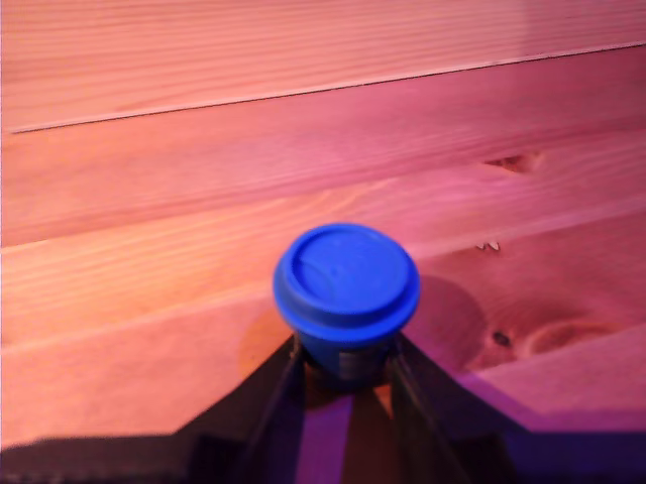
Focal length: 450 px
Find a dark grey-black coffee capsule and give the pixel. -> dark grey-black coffee capsule not visible
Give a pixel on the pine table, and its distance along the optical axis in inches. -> (151,202), 7.4 in
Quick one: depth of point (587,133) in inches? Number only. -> 8.8
